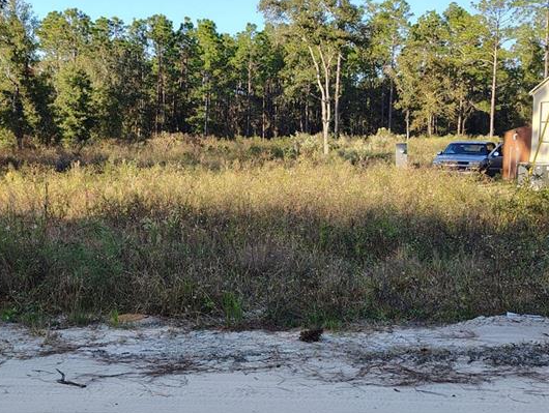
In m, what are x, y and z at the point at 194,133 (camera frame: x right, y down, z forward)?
(-8.93, -8.15, 66.44)

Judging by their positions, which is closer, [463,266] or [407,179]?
[463,266]

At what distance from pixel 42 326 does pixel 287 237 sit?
3.53 meters

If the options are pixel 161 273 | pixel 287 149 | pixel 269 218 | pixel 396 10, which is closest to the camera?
pixel 161 273

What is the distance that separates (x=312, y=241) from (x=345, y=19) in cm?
4371

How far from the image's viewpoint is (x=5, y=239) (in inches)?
246

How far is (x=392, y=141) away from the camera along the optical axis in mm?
46561

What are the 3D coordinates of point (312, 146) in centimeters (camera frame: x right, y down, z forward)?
(221, -369, 3784)

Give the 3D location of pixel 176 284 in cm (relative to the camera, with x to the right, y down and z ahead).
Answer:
(-98, 77, 595)

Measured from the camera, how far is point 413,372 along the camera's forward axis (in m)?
4.50

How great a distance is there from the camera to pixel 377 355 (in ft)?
15.7

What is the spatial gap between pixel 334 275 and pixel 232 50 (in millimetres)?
68134

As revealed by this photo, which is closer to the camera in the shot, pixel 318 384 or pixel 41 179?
pixel 318 384

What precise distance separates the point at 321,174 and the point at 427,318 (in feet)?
25.2

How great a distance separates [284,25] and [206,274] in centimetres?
4598

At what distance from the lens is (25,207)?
8504 millimetres

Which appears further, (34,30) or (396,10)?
(396,10)

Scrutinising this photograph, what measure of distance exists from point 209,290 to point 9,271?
6.85 ft

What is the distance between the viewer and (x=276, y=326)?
545 centimetres

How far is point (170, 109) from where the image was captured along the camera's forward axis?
65555 mm

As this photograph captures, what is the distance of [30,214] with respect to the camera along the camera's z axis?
762cm

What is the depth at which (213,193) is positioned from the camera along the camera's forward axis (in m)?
10.2

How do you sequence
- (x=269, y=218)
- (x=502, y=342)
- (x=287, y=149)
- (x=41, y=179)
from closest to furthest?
1. (x=502, y=342)
2. (x=269, y=218)
3. (x=41, y=179)
4. (x=287, y=149)
